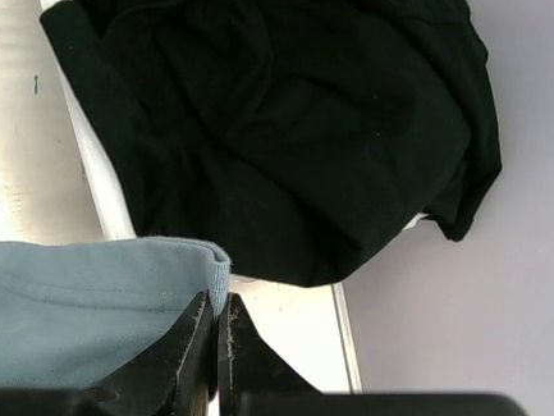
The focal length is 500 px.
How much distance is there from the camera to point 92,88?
213mm

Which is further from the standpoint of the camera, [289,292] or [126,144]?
[289,292]

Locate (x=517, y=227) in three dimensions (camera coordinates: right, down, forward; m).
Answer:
(0.165, 0.014, 0.357)

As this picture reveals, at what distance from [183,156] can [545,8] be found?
24.2cm

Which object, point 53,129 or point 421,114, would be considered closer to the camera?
point 421,114

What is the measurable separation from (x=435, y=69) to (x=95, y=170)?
0.647 ft

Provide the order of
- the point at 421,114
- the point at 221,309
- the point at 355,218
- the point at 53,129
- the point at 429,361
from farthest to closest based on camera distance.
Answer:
the point at 429,361, the point at 53,129, the point at 421,114, the point at 355,218, the point at 221,309

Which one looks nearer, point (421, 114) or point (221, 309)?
point (221, 309)

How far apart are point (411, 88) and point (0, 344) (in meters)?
0.234

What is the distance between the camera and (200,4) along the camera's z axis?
0.955 ft

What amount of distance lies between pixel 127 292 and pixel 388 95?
0.567ft

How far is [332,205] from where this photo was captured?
25.3 centimetres

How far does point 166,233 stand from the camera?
243 millimetres

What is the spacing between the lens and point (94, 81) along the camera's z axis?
214 millimetres

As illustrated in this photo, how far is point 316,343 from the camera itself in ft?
1.344

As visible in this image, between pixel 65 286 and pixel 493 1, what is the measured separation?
0.323 metres

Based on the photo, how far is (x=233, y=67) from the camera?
0.295 metres

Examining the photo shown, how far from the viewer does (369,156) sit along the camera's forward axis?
0.869ft

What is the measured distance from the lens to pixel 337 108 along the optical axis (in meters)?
0.276

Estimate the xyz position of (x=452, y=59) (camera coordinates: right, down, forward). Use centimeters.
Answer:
(9.9, -8.4, 30.0)

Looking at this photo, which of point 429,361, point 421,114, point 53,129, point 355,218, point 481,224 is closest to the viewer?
point 355,218

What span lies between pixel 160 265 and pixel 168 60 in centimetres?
16.8

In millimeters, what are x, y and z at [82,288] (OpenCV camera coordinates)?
(-77, 32, 191)
